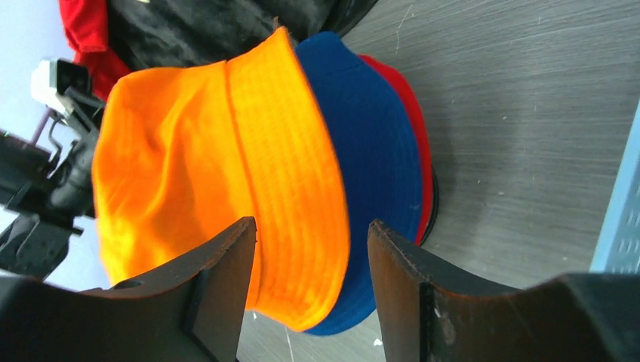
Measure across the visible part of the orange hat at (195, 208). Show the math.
True size: about 13.2 cm
Edge pixels: (101, 237), (337, 165)
Apparent size = sqrt((337 - 101)^2 + (237 - 165)^2) = 247 px
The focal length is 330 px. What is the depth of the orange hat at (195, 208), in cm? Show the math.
Distance from the camera = focal length * true size / apparent size = 330 * 13.2 / 247 = 17.6 cm
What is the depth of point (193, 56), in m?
0.421
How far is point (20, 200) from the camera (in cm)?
35.5
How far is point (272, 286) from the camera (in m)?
0.193
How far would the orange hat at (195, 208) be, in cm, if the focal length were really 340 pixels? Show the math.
Distance from the camera = focal length * true size / apparent size = 340 * 13.2 / 247 = 18.2 cm
